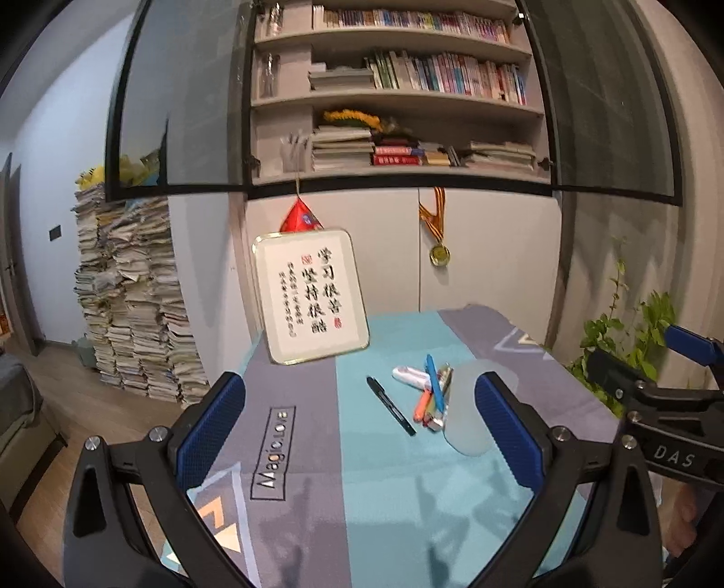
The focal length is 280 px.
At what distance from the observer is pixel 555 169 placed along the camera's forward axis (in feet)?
2.350

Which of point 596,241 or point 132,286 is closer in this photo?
point 596,241

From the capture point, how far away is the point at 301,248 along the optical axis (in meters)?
0.510

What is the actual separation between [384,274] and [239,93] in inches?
29.02

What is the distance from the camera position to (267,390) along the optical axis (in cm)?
40.4

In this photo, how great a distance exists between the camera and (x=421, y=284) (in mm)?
836

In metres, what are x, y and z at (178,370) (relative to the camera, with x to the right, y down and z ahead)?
(-0.783, 0.319, 0.955)

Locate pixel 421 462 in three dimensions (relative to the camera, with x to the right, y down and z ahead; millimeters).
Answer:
(66, 189, 270)

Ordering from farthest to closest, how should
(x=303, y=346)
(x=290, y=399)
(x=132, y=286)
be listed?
(x=132, y=286), (x=303, y=346), (x=290, y=399)

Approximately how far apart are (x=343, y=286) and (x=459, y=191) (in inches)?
19.09

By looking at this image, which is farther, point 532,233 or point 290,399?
point 532,233

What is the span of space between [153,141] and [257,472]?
613 mm

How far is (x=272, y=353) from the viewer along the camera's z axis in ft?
1.536

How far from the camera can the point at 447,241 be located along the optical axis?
0.794 metres

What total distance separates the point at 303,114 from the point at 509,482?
100.2cm

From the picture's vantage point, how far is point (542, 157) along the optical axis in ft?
2.483

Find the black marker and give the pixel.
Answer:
(391, 405)

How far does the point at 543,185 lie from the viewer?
0.756 meters
